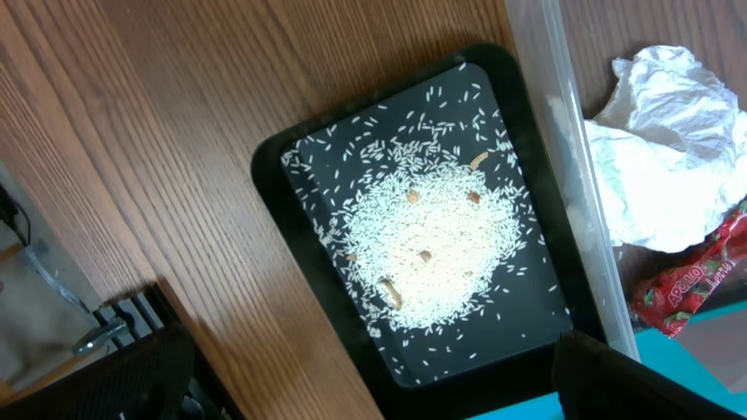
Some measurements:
Input: What is the depth gap between the gripper fingertips and the red snack wrapper near (670, 295), along the approach direction only?
Output: Something like 146 mm.
Input: Tell me the sideways offset of the black tray near (519, 336) relative to the end effector.
Output: Probably 128 mm right.
Input: Forward distance along the tool axis, fingertips to the black tray near (519, 336)?
Output: 180 mm along the approach axis.
Input: The red snack wrapper near (670, 295) sideways from the fingers: how far?
Output: Looks like 214 mm right.
